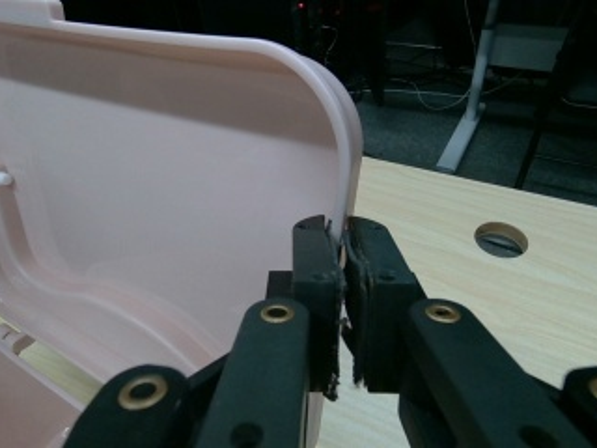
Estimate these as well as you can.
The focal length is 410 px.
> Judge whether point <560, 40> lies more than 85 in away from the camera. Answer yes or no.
No.
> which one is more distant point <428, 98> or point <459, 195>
Point <428, 98>.
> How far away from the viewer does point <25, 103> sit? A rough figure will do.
8 in.
